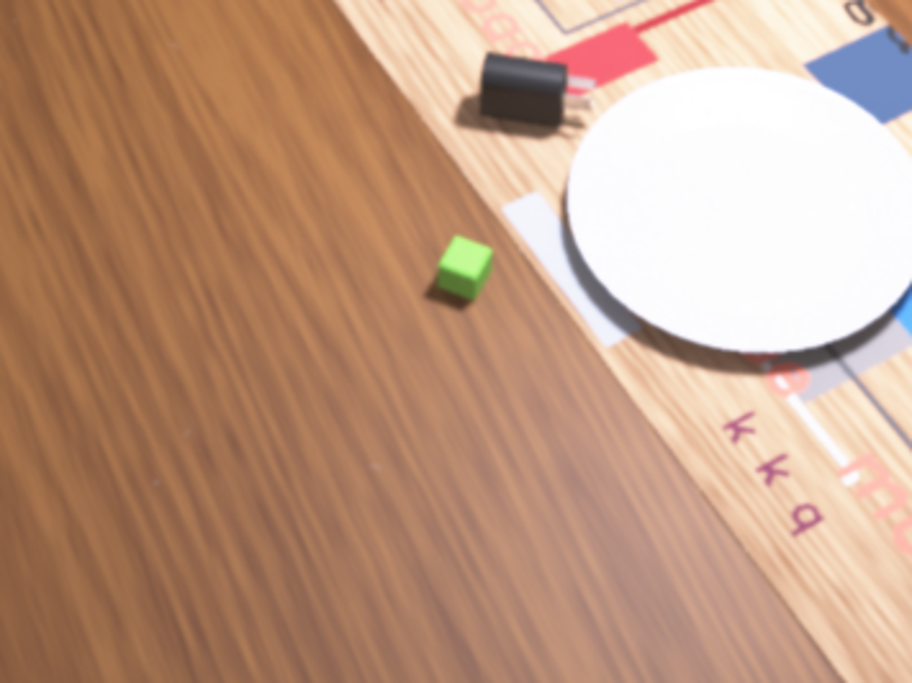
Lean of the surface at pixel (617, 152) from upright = 70 deg
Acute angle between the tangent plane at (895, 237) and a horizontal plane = 20 deg
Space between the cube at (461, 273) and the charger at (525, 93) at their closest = 8.9 cm
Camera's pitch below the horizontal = 56 deg
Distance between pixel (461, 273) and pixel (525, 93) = 11.3 cm
